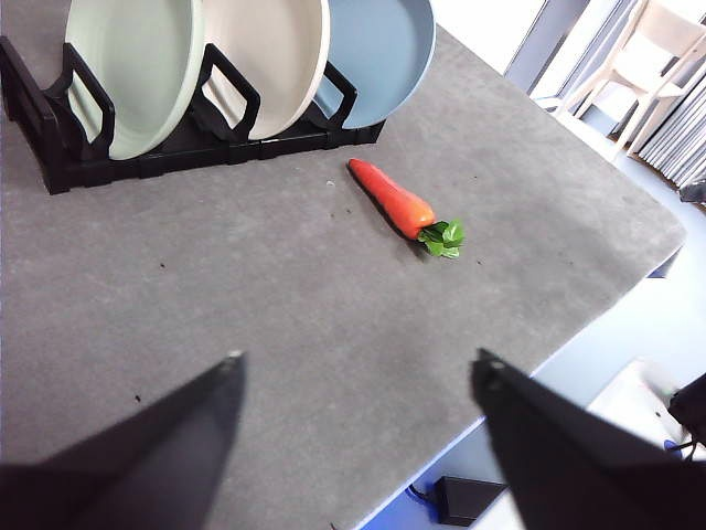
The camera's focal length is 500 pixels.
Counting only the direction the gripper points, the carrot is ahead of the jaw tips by 419 mm.
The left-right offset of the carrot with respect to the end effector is 55 mm right.
